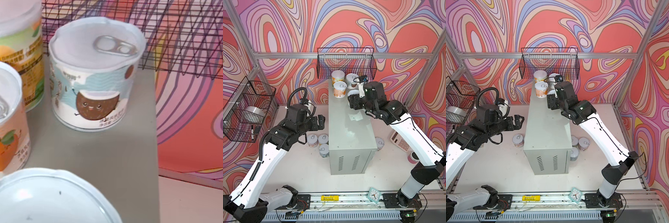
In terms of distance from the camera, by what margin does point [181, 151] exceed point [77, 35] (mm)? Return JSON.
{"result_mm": 416}
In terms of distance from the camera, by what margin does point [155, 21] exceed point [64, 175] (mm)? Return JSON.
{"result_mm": 340}
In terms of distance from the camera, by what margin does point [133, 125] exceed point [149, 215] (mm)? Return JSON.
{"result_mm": 55}
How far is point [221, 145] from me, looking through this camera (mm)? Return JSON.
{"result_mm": 594}
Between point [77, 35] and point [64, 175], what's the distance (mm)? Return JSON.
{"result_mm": 139}
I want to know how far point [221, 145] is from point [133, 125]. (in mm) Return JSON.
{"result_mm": 430}
